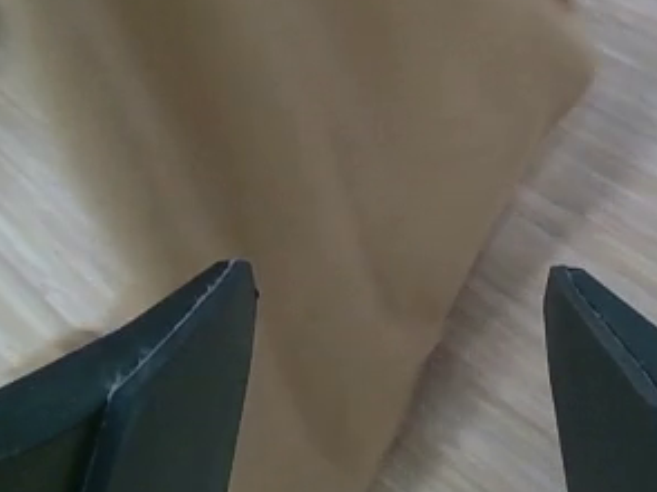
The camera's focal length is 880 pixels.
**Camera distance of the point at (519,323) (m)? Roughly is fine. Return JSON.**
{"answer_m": 0.31}

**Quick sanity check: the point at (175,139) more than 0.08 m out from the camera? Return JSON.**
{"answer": true}

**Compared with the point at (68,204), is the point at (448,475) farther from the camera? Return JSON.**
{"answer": false}

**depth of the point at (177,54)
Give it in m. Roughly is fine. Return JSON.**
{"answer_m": 0.19}

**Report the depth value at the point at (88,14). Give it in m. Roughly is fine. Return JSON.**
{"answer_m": 0.17}

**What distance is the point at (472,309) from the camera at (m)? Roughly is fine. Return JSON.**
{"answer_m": 0.32}

